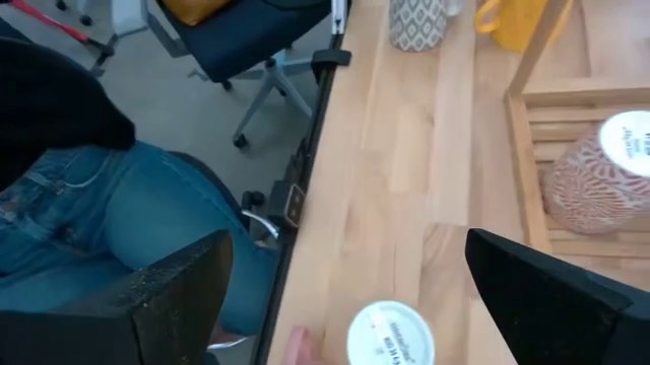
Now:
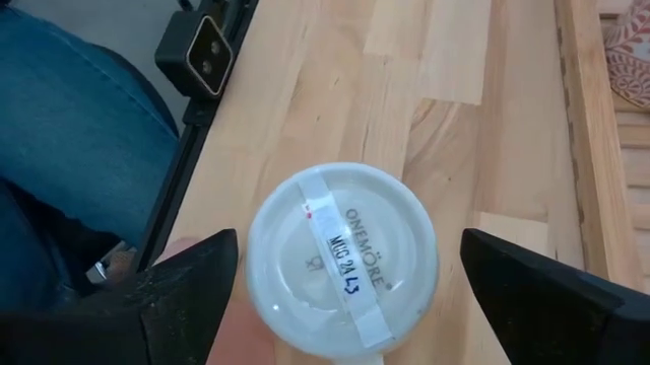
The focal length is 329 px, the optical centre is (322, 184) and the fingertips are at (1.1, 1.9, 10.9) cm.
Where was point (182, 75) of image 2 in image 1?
[280, 220]
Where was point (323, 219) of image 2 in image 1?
[381, 328]
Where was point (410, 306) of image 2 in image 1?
out of view
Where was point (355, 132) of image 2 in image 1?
[388, 248]
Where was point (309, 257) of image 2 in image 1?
[376, 347]
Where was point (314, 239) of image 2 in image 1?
[377, 338]
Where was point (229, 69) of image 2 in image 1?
[302, 205]
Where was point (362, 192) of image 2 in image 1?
[399, 317]
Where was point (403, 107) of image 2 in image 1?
[418, 229]
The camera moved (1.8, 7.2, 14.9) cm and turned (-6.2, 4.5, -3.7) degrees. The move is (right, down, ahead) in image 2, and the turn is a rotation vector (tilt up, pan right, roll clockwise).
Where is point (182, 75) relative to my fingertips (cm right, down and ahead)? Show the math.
Match in image 1: (280, 220)
Lens distortion: small
Corrected for the turn = (280, 220) rotated by (6.2, -4.5, 3.7) degrees = (253, 181)
Shift in y = 181 - 75 = 106 px
Pixels from centre = 181 - 184 = -3 px
Depth = (focal length * move down - pixels from centre * move ahead) / shift = (329 * 7.2 - (-3) * 14.9) / 106 = (2368.8 - (-44.7)) / 106 = 2413.5 / 106 = 22.8 cm
Right of the camera ≈ -9.8 cm
Down from the camera ≈ -7.6 cm
Offset = (right, down, depth) - fingertips = (-9.8, -7.6, 22.8) - (1.1, 1.9, 10.9) = (-10.9, -9.5, 11.9) cm
Between the fingers? no
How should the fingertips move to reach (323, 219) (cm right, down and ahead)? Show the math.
Match in image 1: (381, 328)
Lens distortion: small
Corrected for the turn = (381, 328) rotated by (6.2, -4.5, 3.7) degrees = (345, 289)
Shift in y = 289 - 219 = 70 px
Pixels from centre = 289 - 184 = 105 px
Depth = (focal length * move down - pixels from centre * move ahead) / shift = (329 * 7.2 - 105 * 14.9) / 70 = (2368.8 - 1564.5) / 70 = 804.3 / 70 = 11.5 cm
Right of the camera = (x - centre x) * depth / focal length = (323 - 322) * 11.5 / 329 = 0.0 cm
Down from the camera = (y - centre y) * depth / focal length = (219 - 184) * 11.5 / 329 = 1.2 cm
Offset = (right, down, depth) - fingertips = (0.0, 1.2, 11.5) - (1.1, 1.9, 10.9) = (-1.1, -0.7, 0.6) cm
Between the fingers? maybe
